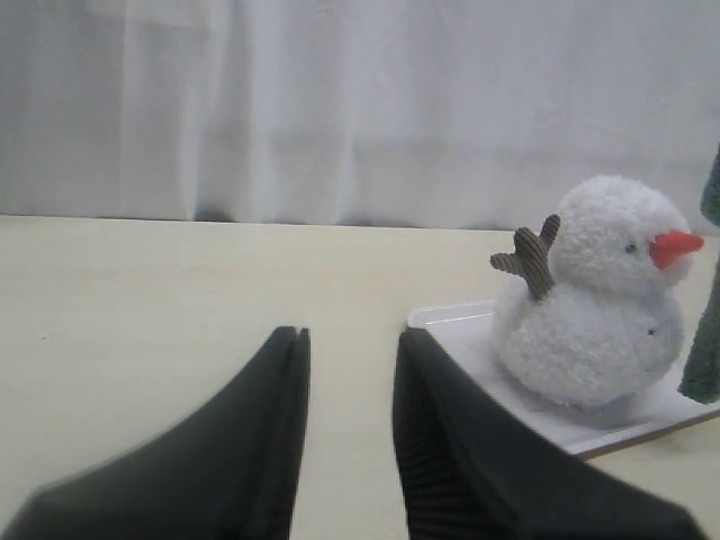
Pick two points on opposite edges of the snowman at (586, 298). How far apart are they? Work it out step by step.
Physical size: about 17.6 cm
Edges: (565, 404), (612, 176)
Size in pixels = sqrt((612 - 565)^2 + (404 - 176)^2) = 233 px
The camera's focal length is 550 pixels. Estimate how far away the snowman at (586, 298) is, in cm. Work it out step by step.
Distance = focal length * physical size / size in pixels = 550 * 17.6 / 233 = 41.5 cm
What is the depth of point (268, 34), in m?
0.607
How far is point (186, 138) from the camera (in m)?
0.629
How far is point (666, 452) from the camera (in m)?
0.429
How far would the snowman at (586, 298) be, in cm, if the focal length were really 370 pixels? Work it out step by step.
Distance = focal length * physical size / size in pixels = 370 * 17.6 / 233 = 27.9 cm
